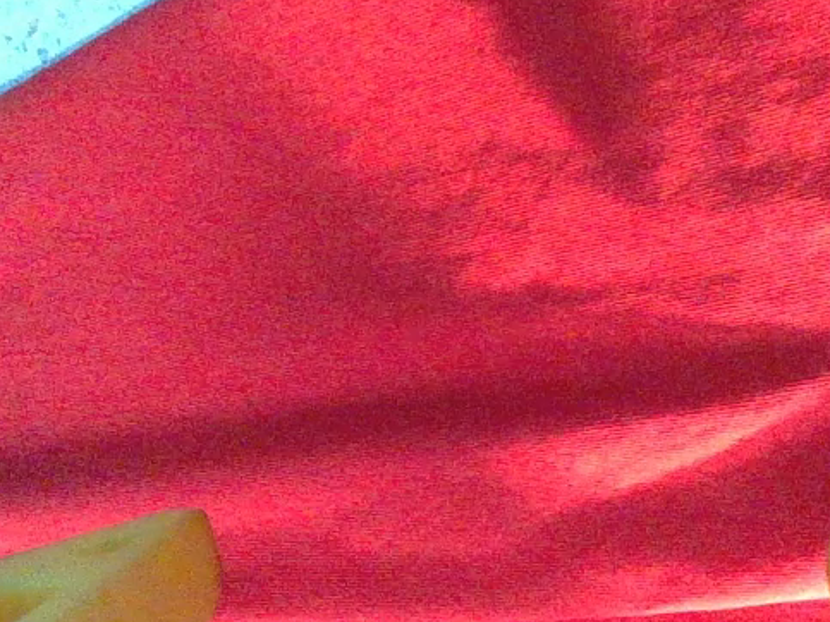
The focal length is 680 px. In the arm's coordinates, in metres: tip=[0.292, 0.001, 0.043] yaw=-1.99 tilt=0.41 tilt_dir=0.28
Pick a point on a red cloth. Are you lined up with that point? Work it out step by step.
Red cloth: at (530, 243)
Going straight down, the gripper lands at: (564, 462)
Gap right in the picture: about -0.006 m
Gap up in the picture: about 0.039 m
Picture right, in the arm's axes = (cos(yaw), sin(yaw)) = (cos(-1.99), sin(-1.99)) = (-0.407, -0.913)
Picture up, in the arm's axes = (-sin(yaw), cos(yaw)) = (0.913, -0.407)
Move = gap right * picture right + gap up * picture up = -0.006 * (-0.407, -0.913) + 0.039 * (0.913, -0.407) = (0.038, -0.010) m
Target = tip + move = (0.292, 0.001) + (0.038, -0.010) = (0.330, -0.009) m
Distance to move = sqrt(0.038^2 + (-0.010)^2) = 0.039 m
Lined up (within 0.02 m)? 0.039 >= 0.02, so no
